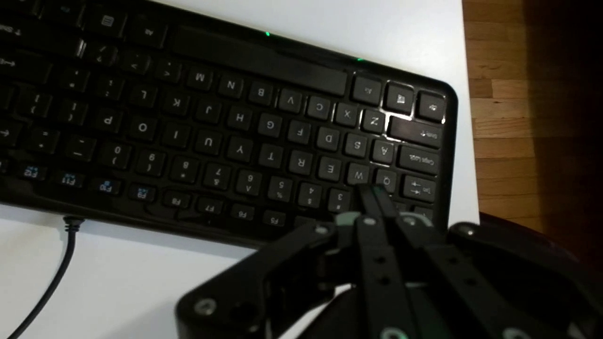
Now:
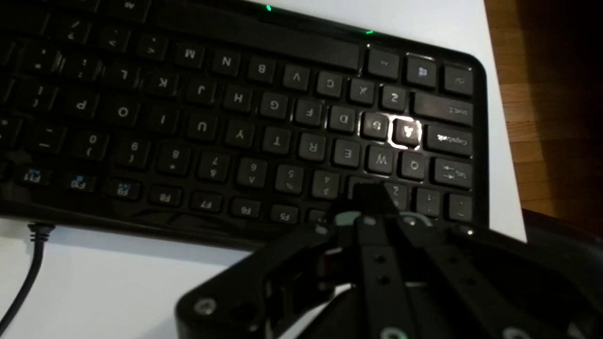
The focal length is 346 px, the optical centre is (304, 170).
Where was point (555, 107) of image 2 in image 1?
[550, 105]
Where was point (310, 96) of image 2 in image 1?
[301, 117]
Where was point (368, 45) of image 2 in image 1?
[355, 73]
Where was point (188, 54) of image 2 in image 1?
[198, 78]
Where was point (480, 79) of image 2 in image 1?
[452, 105]
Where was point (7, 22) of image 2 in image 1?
[46, 46]
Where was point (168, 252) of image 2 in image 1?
[177, 243]
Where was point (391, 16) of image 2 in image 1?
[379, 43]
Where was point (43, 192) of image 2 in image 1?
[77, 193]
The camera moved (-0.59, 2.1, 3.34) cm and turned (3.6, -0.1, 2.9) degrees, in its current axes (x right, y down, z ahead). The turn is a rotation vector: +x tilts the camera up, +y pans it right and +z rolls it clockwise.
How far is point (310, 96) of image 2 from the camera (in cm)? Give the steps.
Match in image 1: (301, 117)
Lens distortion: small
Without the rotation = (301, 117) rotated by (-3.6, 0.1, -2.9) degrees = (300, 139)
Shift in y = 139 - 96 = 43 px
Pixels from centre = 139 - 170 = -31 px
Depth = (focal length × move down - pixels from centre × move ahead) / shift = (346 × 2.1 - (-31) × 3.34) / 43 = (726.6 - (-103.54)) / 43 = 830.14 / 43 = 19.3 cm
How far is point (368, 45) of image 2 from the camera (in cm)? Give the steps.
Match in image 1: (355, 73)
Lens distortion: small
Without the rotation = (355, 73) rotated by (-3.6, 0.1, -2.9) degrees = (350, 94)
Shift in y = 94 - 45 = 49 px
Pixels from centre = 94 - 170 = -76 px
Depth = (focal length × move down - pixels from centre × move ahead) / shift = (346 × 2.1 - (-76) × 3.34) / 49 = (726.6 - (-253.84)) / 49 = 980.44 / 49 = 20.0 cm
